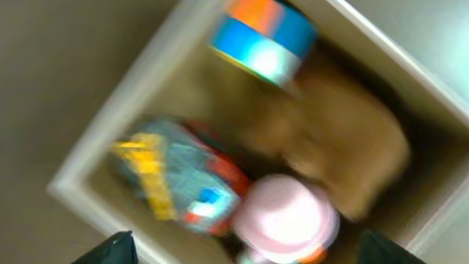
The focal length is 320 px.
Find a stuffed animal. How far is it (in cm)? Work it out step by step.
Pixel: (325, 127)
Edges: (276, 92), (388, 182)
Apparent size = sqrt((388 - 276)^2 + (182 - 92)^2) = 144 px
True size: about 9.6 cm
Depth = focal length * true size / apparent size = 320 * 9.6 / 144 = 21.3 cm
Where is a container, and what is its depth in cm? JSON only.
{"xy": [182, 83], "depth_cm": 28.7}
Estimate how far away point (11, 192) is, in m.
0.304
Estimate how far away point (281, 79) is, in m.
0.227
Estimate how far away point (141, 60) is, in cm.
28.9
